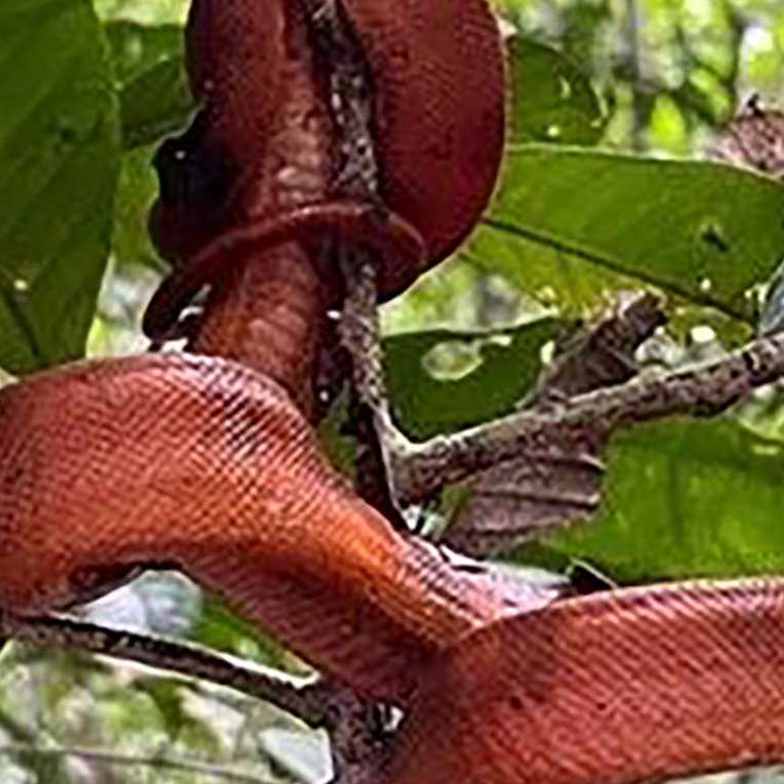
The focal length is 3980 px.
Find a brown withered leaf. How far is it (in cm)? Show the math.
Position in the image: (554, 457)
Endpoints: (484, 554), (649, 295)
Apparent span = √((649 - 484)² + (554 - 295)²) = 307 px
Actual span ≈ 8.9 cm
Distance from the camera = focal length × actual span / apparent span = 3980 × 8.9 / 307 = 115.4 cm
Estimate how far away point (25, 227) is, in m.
1.200
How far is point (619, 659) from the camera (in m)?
1.036
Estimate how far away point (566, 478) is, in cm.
113.8
